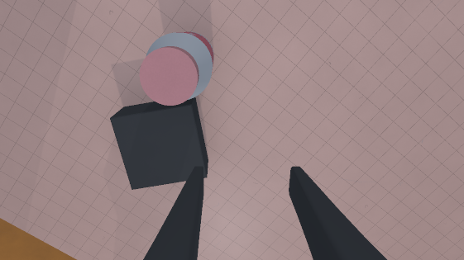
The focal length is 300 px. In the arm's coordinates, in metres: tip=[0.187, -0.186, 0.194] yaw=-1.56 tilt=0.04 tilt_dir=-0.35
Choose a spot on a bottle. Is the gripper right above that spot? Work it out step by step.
Bottle: at (177, 68)
Going straight down, the gripper lands at: (229, 90)
Offset right in the picture: about -0.032 m
Offset up in the picture: about 0.038 m
Picture right, in the arm's axes = (cos(yaw), sin(yaw)) = (cos(-1.56), sin(-1.56)) = (0.011, -1.000)
Picture up, in the arm's axes = (-sin(yaw), cos(yaw)) = (1.000, 0.011)
Move = offset right * picture right + offset up * picture up = -0.032 * (0.011, -1.000) + 0.038 * (1.000, 0.011) = (0.038, 0.032) m
New position = tip + move = (0.187, -0.186) + (0.038, 0.032) = (0.225, -0.154) m
Length of the move = sqrt(0.038^2 + 0.032^2) = 0.050 m
Lined up (within 0.02 m)? 0.050 >= 0.02, so no
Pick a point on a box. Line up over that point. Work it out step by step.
Box: at (160, 142)
Going straight down, the gripper lands at: (229, 90)
Offset right in the picture: about -0.063 m
Offset up in the picture: about -0.038 m
Picture right, in the arm's axes = (cos(yaw), sin(yaw)) = (cos(-1.56), sin(-1.56)) = (0.011, -1.000)
Picture up, in the arm's axes = (-sin(yaw), cos(yaw)) = (1.000, 0.011)
Move = offset right * picture right + offset up * picture up = -0.063 * (0.011, -1.000) + (-0.038) * (1.000, 0.011) = (-0.039, 0.063) m
New position = tip + move = (0.187, -0.186) + (-0.039, 0.063) = (0.148, -0.123) m
Length of the move = sqrt((-0.039)^2 + 0.063^2) = 0.074 m
Lined up already (within 0.02 m)? 0.074 >= 0.02, so no
